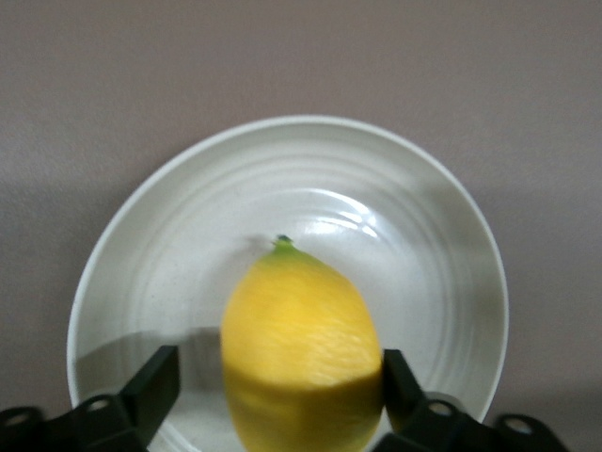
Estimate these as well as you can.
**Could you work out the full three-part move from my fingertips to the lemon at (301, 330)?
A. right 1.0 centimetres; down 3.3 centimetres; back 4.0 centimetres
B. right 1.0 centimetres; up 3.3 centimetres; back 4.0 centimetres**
B

